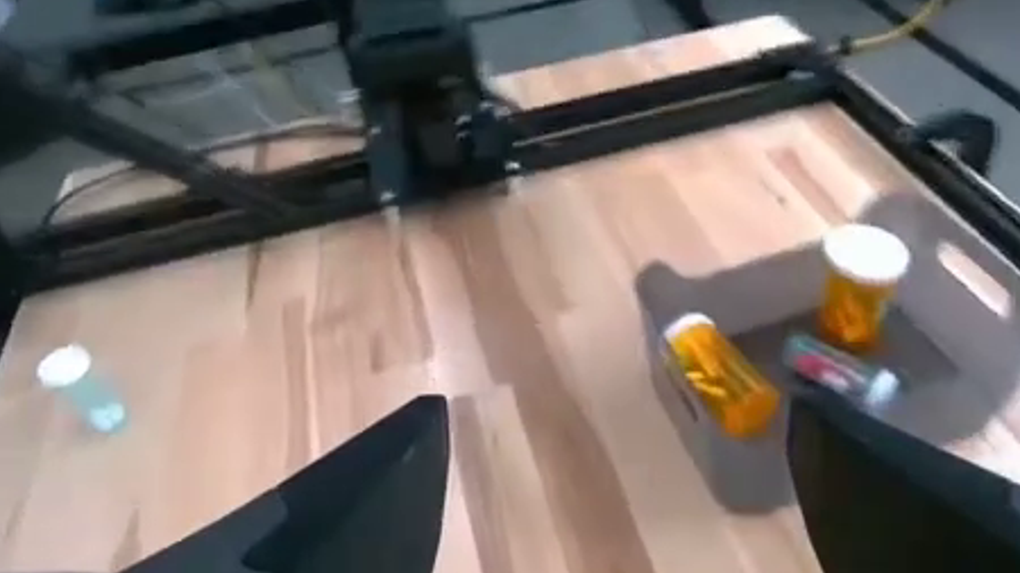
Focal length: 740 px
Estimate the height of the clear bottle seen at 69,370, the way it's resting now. I'd say 6.1 cm.
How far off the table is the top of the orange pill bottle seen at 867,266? Its top is 7.1 cm up.
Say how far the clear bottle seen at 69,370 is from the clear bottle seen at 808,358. It's about 45.8 cm.
